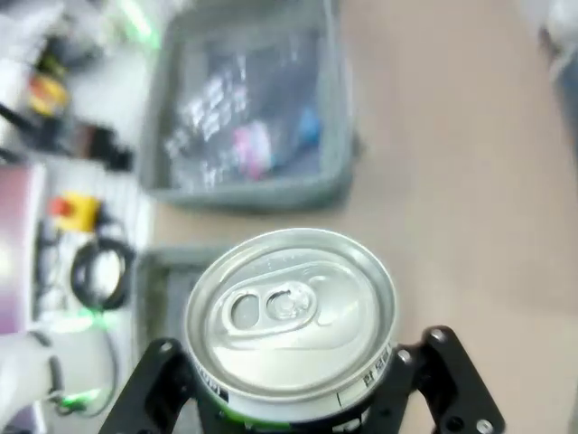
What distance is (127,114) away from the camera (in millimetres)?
614

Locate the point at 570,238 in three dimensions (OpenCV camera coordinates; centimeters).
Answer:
(36.9, 1.9, 32.5)

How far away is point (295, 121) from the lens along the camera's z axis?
1.311 ft

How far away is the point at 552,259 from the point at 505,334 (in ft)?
0.38

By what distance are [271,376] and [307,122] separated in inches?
14.12

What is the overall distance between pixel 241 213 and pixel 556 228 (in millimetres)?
412

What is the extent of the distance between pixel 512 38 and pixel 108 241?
79.6 centimetres

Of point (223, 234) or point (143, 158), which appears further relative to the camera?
point (223, 234)

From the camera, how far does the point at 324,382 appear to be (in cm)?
7.7

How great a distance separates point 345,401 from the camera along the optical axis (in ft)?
0.26

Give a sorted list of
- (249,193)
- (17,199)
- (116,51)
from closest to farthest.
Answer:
1. (249,193)
2. (17,199)
3. (116,51)

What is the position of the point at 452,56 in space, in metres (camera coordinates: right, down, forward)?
(0.233, -0.244, 0.397)

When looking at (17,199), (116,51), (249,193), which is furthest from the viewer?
(116,51)

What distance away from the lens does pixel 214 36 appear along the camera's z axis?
0.43 meters

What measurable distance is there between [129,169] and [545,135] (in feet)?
2.33

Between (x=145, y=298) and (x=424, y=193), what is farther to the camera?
(x=424, y=193)

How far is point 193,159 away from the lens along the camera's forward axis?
0.41 metres

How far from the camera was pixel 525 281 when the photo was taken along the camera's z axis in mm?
328

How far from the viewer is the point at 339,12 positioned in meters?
0.44

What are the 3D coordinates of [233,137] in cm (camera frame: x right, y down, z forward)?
(-7.6, -11.0, 40.6)

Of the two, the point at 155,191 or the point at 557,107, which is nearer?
the point at 155,191

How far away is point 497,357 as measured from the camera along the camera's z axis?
1.041ft

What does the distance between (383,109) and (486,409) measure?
0.38 m
